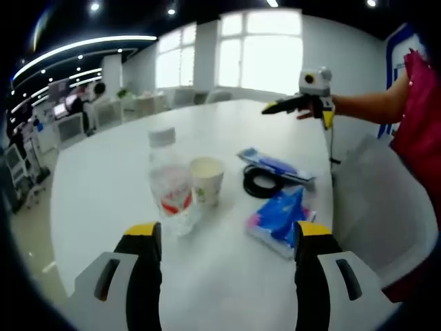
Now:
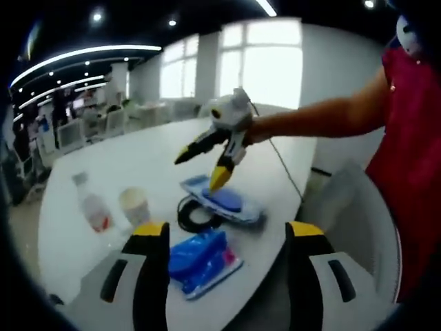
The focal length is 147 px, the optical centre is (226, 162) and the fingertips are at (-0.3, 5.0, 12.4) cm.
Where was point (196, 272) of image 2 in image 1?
[290, 227]
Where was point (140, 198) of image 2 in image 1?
[219, 165]
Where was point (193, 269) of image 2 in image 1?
[289, 226]
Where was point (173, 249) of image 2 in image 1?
[260, 212]
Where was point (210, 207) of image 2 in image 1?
[277, 171]
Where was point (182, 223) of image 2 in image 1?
[250, 191]
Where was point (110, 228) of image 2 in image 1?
[190, 206]
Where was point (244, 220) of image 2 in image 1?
[307, 179]
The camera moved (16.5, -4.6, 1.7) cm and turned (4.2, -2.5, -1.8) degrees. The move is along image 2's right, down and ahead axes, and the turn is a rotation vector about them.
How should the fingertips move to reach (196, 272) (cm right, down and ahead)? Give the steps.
Match in image 1: (290, 227)
Lens distortion: too large to triangulate
Estimated depth ≈ 18.4 cm
Right of the camera ≈ -4.9 cm
Down from the camera ≈ 17.8 cm
Offset = (right, down, depth) - fingertips = (-4.9, 17.8, 18.4) - (-0.3, 5.0, 12.4) = (-4.6, 12.8, 6.0) cm
Between the fingers? no
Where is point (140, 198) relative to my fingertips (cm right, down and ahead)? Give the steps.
Match in image 1: (219, 165)
Lens distortion: too large to triangulate
Estimated depth ≈ 25.2 cm
Right of the camera ≈ -17.2 cm
Down from the camera ≈ 7.3 cm
Offset = (right, down, depth) - fingertips = (-17.2, 7.3, 25.2) - (-0.3, 5.0, 12.4) = (-16.9, 2.3, 12.8) cm
Between the fingers? no
